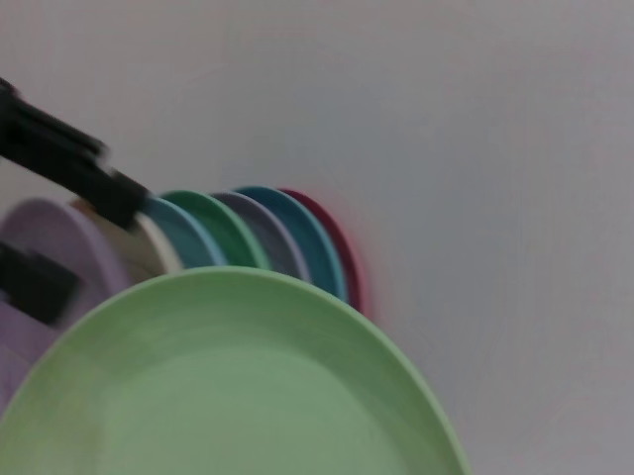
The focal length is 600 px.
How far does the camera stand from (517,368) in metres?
0.435

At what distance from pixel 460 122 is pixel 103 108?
389 millimetres

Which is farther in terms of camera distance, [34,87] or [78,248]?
[34,87]

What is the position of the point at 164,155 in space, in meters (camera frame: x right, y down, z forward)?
(-0.159, -0.083, 0.602)

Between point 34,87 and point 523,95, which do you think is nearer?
point 523,95

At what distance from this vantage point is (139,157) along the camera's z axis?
2.030ft

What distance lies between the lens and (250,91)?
0.544 m

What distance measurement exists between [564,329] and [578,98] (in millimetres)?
157

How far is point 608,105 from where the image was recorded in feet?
1.297

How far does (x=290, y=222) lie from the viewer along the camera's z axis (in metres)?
0.482

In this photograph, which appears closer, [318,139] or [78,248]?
[78,248]

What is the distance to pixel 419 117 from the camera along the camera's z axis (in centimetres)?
46.2

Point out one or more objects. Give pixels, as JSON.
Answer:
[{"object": "plate", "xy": [228, 386]}]

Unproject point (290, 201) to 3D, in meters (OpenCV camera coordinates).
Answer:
(-0.027, -0.030, 0.484)

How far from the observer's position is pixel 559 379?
42.1 centimetres

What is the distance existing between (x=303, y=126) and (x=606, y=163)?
24.0 centimetres

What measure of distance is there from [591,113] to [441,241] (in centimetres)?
13.6

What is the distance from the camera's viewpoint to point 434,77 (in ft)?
1.489
